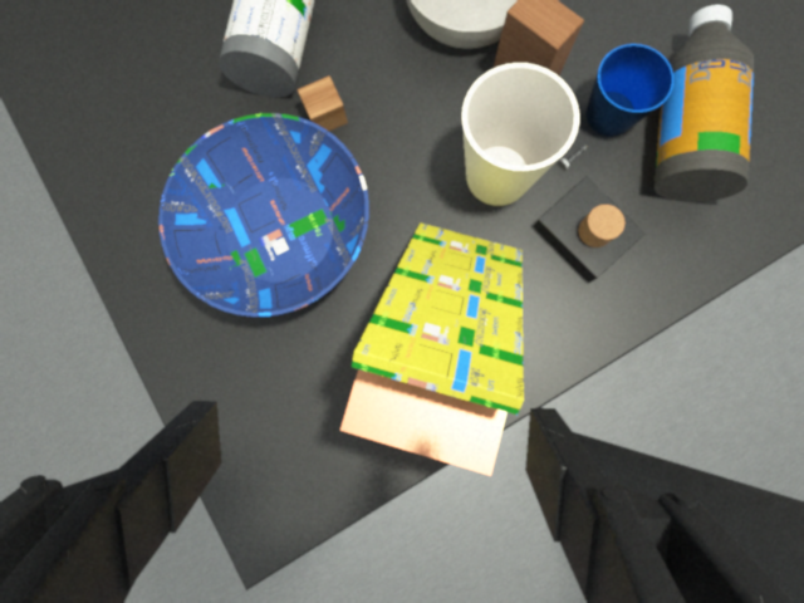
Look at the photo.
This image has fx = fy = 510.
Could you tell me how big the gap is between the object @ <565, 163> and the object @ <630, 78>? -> 1.7 cm
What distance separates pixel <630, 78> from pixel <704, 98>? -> 6.7 cm
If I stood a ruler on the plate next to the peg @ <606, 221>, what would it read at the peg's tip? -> 2.3 cm
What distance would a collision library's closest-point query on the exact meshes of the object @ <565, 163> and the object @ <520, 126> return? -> 2.4 cm
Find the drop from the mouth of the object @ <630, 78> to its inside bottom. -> 5.0 cm
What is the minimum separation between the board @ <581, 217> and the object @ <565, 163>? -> 1.7 cm
